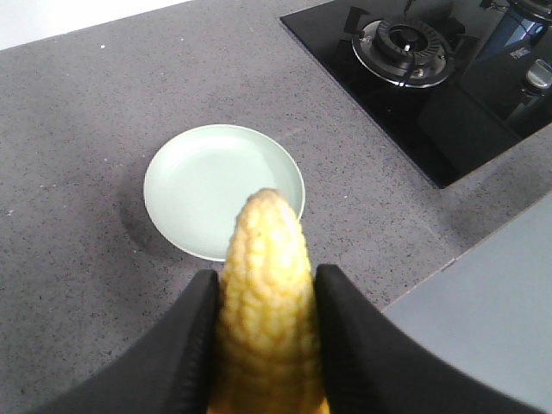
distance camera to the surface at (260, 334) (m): 0.103
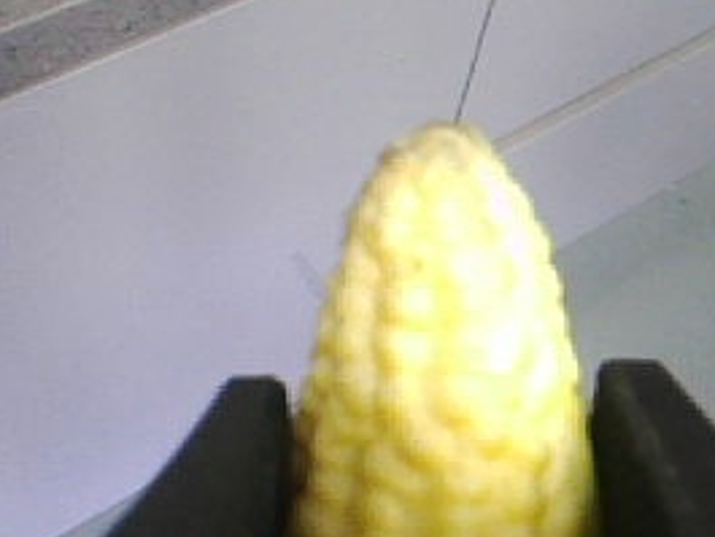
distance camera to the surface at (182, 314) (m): 0.816
